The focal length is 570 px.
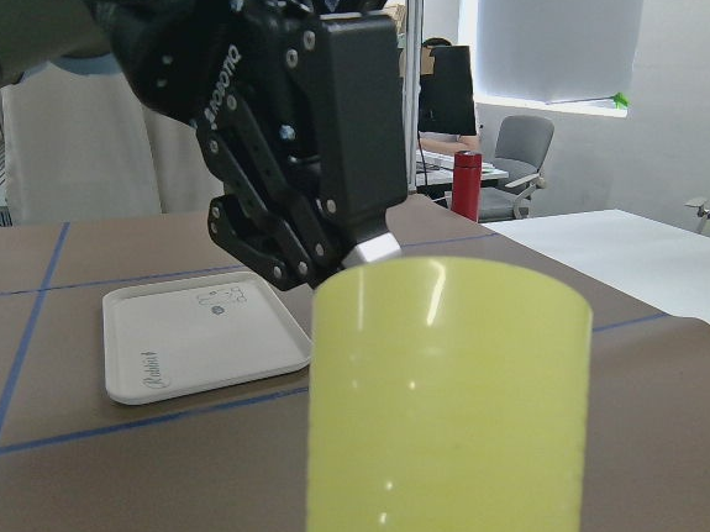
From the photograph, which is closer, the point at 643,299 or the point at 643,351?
the point at 643,351

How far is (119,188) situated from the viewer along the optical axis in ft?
5.660

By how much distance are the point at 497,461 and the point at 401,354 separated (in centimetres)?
3.1

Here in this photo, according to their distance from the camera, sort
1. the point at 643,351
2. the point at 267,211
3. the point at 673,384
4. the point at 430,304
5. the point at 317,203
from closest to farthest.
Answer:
the point at 430,304
the point at 317,203
the point at 267,211
the point at 673,384
the point at 643,351

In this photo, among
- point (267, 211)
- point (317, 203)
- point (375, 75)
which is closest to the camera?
point (375, 75)

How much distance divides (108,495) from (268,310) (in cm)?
35.7

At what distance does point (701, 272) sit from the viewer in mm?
1212

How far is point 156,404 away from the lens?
0.575 metres

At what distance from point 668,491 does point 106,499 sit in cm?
44.6

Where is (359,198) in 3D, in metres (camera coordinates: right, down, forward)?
(0.002, -0.027, 0.226)

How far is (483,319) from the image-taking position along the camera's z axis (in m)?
0.128

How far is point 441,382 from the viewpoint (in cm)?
12.5

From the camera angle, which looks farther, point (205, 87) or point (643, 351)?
point (643, 351)

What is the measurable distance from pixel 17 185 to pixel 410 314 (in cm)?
182.0

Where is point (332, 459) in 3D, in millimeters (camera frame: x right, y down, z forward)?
(-5, 46, 135)

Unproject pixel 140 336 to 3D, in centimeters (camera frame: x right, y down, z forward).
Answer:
(-26.5, 8.7, 71.2)

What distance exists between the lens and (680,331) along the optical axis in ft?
2.348

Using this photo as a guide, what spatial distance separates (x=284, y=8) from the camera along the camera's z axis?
0.229 m

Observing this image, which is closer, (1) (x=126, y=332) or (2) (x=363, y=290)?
(2) (x=363, y=290)

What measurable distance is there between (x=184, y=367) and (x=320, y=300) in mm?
531

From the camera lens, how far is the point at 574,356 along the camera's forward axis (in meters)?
0.139

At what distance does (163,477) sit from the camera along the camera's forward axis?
47.3 cm

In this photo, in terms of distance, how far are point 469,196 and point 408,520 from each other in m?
1.226
